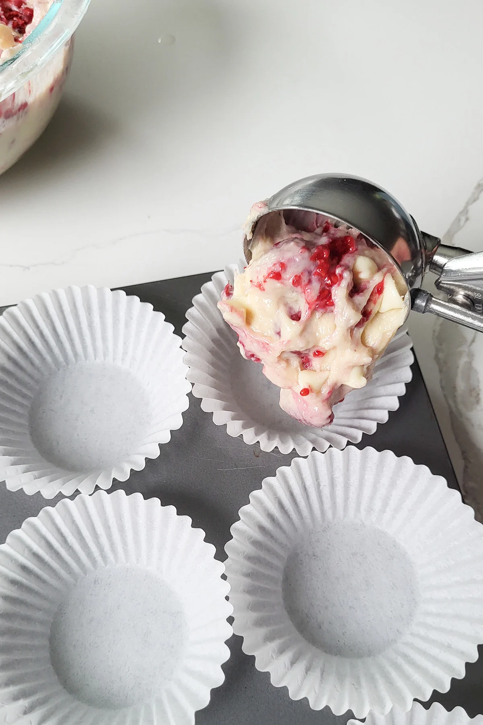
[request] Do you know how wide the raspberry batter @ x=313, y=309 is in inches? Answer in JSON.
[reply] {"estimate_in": 2.0}
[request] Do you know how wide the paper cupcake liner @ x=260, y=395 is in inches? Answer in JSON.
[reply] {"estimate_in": 2.7}
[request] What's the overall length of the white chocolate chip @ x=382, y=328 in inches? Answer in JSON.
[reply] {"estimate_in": 0.6}
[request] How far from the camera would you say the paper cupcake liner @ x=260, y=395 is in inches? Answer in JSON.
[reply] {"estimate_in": 13.6}
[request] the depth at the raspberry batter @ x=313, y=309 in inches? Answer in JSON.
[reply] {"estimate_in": 11.7}
